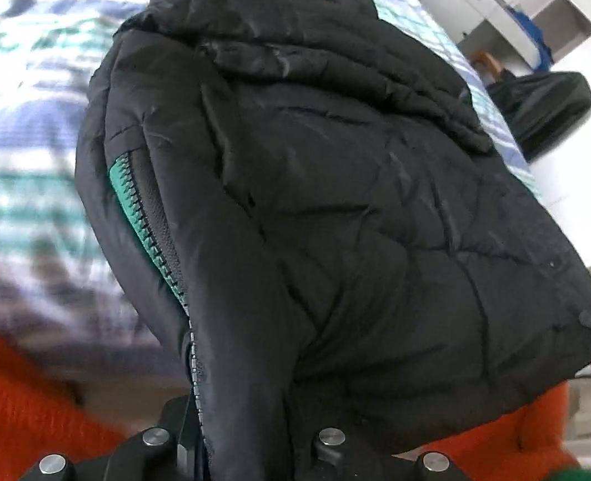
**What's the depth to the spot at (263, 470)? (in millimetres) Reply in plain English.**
The spot at (263, 470) has a depth from the camera of 69mm.

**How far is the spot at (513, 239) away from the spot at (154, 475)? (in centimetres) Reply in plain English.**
distance from the spot at (513, 239) to the spot at (154, 475) is roughly 35.6cm

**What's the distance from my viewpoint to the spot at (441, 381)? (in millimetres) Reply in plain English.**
Measured from the camera, the spot at (441, 381) is 177mm away.

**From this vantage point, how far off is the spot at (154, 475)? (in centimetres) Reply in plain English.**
The range from the camera to the spot at (154, 475) is 5.8cm.

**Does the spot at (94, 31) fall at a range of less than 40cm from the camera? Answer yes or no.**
yes

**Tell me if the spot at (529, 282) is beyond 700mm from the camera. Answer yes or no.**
no

